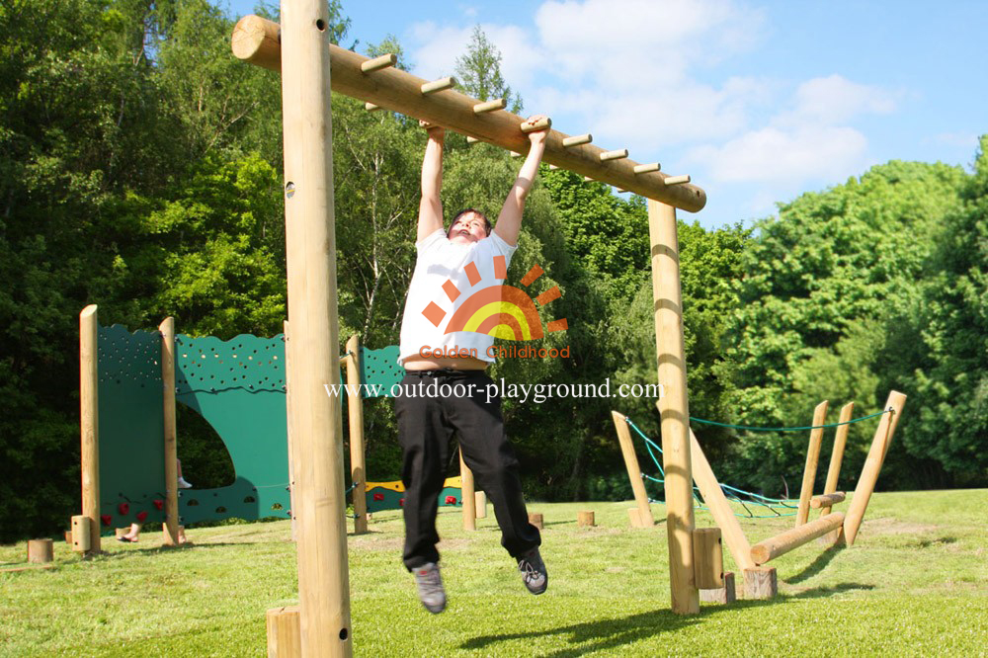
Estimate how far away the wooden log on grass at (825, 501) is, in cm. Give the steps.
Edge pixels: (810, 504), (845, 497)
Real size ≈ 36.3 cm
Apparent size = √((845 − 810)² + (504 − 497)²) = 36 px
Focal length ≈ 910 px
Depth = focal length × real size ÷ apparent size = 910 × 36.3 ÷ 36 = 917.6 cm
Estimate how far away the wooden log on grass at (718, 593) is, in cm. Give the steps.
Edge pixels: (699, 589), (736, 589)
Real size ≈ 25.9 cm
Apparent size = 736 − 699 = 37 px
Depth = focal length × real size ÷ apparent size = 910 × 25.9 ÷ 37 = 637.0 cm
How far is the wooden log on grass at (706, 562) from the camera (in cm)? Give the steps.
Edge pixels: (706, 527), (710, 589)
Real size ≈ 38.1 cm
Apparent size = √((710 − 706)² + (589 − 527)²) = 62 px
Depth = focal length × real size ÷ apparent size = 910 × 38.1 ÷ 62 = 559.2 cm
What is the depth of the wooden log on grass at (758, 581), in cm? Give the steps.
Edge pixels: (742, 583), (777, 583)
Real size ≈ 27.1 cm
Apparent size = 777 − 742 = 35 px
Depth = focal length × real size ÷ apparent size = 910 × 27.1 ÷ 35 = 704.6 cm
